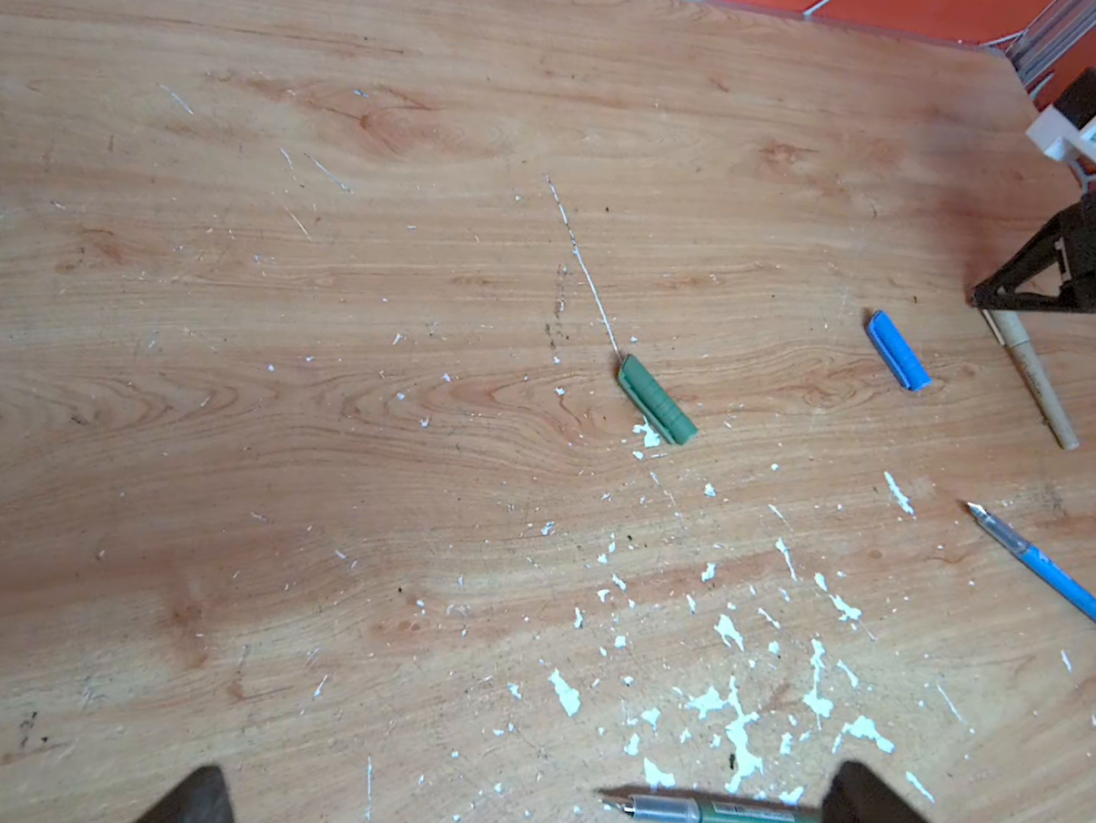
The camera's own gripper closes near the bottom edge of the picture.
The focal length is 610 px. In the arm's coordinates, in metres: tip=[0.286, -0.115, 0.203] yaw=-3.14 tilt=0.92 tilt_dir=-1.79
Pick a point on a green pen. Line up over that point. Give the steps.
Green pen: pixel (718, 814)
Where the gripper would land: (397, 765)
Error right in the image ~ 0.148 m
Error up in the image ~ -0.020 m
Image right, in the arm's axes = (cos(yaw), sin(yaw)) = (cos(-3.14), sin(-3.14)) = (-1.000, -0.002)
Image up, in the arm's axes = (-sin(yaw), cos(yaw)) = (0.002, -1.000)
Move = error right * image right + error up * image up = 0.148 * (-1.000, -0.002) + (-0.020) * (0.002, -1.000) = (-0.148, 0.020) m
New position = tip + move = (0.286, -0.115) + (-0.148, 0.020) = (0.138, -0.095) m
Length of the move = sqrt((-0.148)**2 + 0.020**2) = 0.149 m
Lined up to begin with (within 0.02 m)? 0.149 >= 0.02, so no
